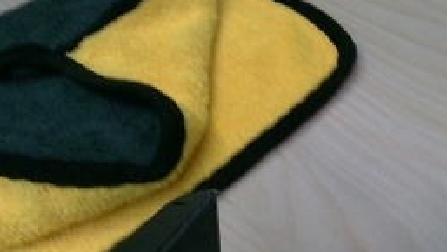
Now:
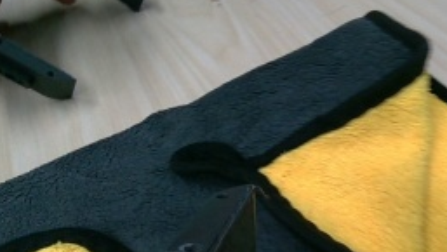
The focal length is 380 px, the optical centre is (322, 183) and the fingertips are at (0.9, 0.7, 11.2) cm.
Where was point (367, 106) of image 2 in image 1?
out of view
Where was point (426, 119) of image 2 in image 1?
out of view
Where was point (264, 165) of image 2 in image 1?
[70, 50]
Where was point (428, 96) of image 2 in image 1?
out of view
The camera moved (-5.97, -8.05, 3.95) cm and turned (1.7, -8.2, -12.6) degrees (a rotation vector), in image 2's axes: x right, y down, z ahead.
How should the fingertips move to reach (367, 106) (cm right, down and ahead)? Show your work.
Same point in image 1: out of view, so can't triangulate
Depth ≈ 18.7 cm
Right of the camera = (x − centre x) × depth ÷ focal length = (367 − 322) × 18.7 ÷ 380 = 2.2 cm
Down from the camera = (y − centre y) × depth ÷ focal length = (106 − 183) × 18.7 ÷ 380 = -3.8 cm
From the fingertips = (right, down, depth) − fingertips = (2.2, -3.8, 18.7) − (0.9, 0.7, 11.2) = (1.3, -4.5, 7.5) cm
Between the fingers? no
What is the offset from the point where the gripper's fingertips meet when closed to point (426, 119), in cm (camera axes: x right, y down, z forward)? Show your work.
Same point in image 1: out of view, so can't triangulate
Depth ≈ 18.8 cm
Right of the camera = (x − centre x) × depth ÷ focal length = (426 − 322) × 18.8 ÷ 380 = 5.1 cm
Down from the camera = (y − centre y) × depth ÷ focal length = (119 − 183) × 18.8 ÷ 380 = -3.2 cm
From the fingertips = (right, down, depth) − fingertips = (5.1, -3.2, 18.8) − (0.9, 0.7, 11.2) = (4.2, -3.9, 7.6) cm
Between the fingers? no
